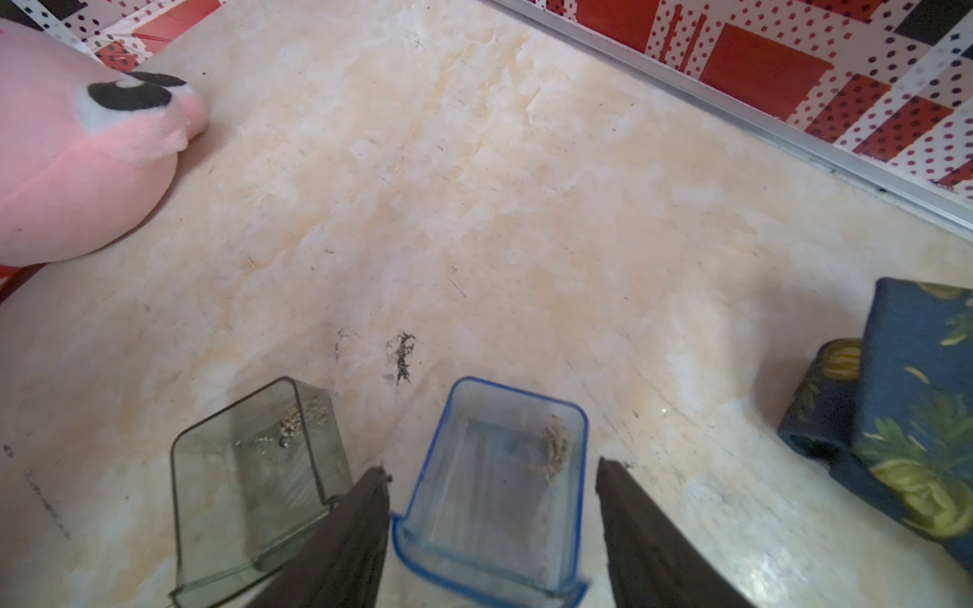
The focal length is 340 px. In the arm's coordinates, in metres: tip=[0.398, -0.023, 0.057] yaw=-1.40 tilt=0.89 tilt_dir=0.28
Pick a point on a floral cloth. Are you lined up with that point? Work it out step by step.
Floral cloth: at (880, 416)
Spot straight below the gripper: (506, 484)
Error right in the picture ≈ 0.116 m
Error up in the picture ≈ 0.021 m
Picture right, in the arm's axes = (cos(yaw), sin(yaw)) = (cos(-1.40), sin(-1.40)) = (0.170, -0.985)
Picture up, in the arm's axes = (-sin(yaw), cos(yaw)) = (0.985, 0.170)
Move = error right * picture right + error up * picture up = 0.116 * (0.170, -0.985) + 0.021 * (0.985, 0.170) = (0.040, -0.111) m
Target = tip + move = (0.398, -0.023) + (0.040, -0.111) = (0.438, -0.134) m
Length of the move = sqrt(0.040^2 + (-0.111)^2) = 0.118 m
Lined up (within 0.02 m)? 0.118 >= 0.02, so no
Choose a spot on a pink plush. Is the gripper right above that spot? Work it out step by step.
Pink plush: at (96, 127)
Spot straight below the gripper: (506, 484)
Error right in the picture ≈ -0.172 m
Error up in the picture ≈ 0.130 m
Picture right, in the arm's axes = (cos(yaw), sin(yaw)) = (cos(-1.40), sin(-1.40)) = (0.170, -0.985)
Picture up, in the arm's axes = (-sin(yaw), cos(yaw)) = (0.985, 0.170)
Move = error right * picture right + error up * picture up = -0.172 * (0.170, -0.985) + 0.130 * (0.985, 0.170) = (0.099, 0.192) m
Target = tip + move = (0.398, -0.023) + (0.099, 0.192) = (0.497, 0.169) m
Length of the move = sqrt(0.099^2 + 0.192^2) = 0.216 m
Lined up (within 0.02 m)? 0.216 >= 0.02, so no
